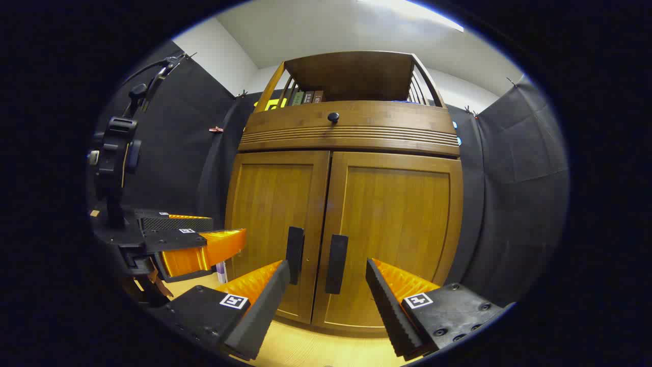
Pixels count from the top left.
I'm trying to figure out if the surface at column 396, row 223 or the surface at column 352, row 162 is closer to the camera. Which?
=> the surface at column 396, row 223
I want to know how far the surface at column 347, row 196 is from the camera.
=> 31 cm
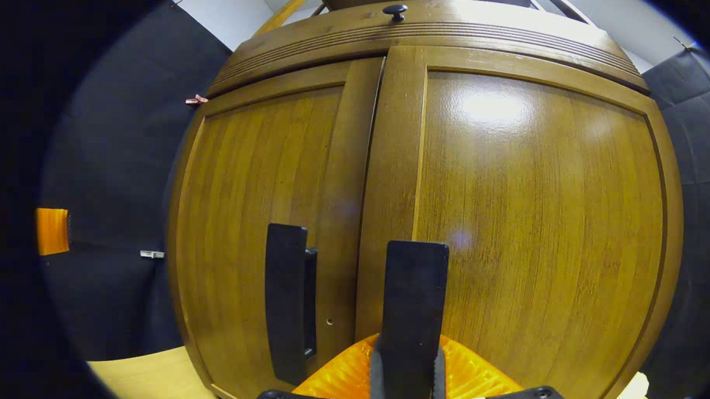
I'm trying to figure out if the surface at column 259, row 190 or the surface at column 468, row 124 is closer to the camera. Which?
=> the surface at column 468, row 124
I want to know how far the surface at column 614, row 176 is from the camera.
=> 10 cm
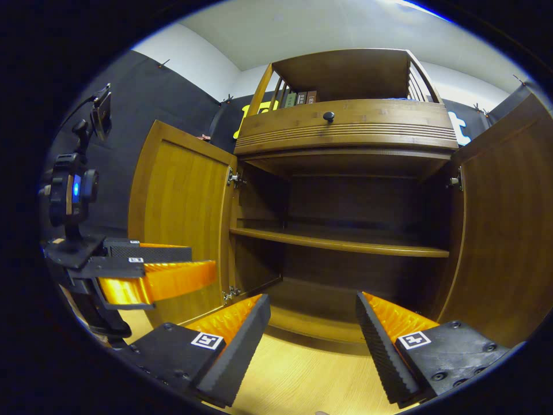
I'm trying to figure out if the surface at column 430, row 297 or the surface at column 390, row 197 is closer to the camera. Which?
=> the surface at column 430, row 297
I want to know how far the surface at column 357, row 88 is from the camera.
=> 64 cm
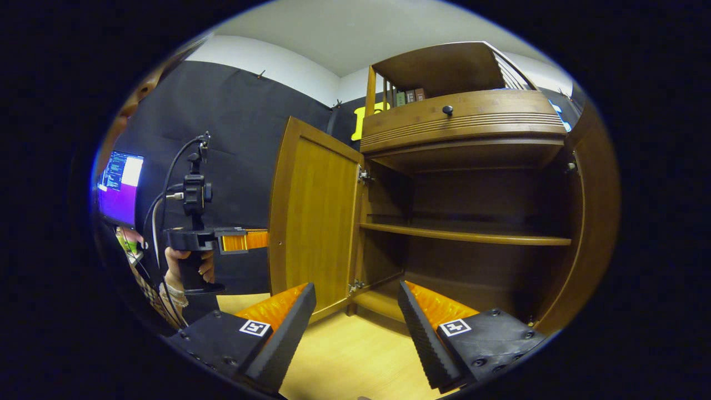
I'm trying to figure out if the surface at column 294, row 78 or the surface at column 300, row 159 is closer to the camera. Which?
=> the surface at column 300, row 159
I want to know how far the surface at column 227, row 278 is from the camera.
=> 68 cm
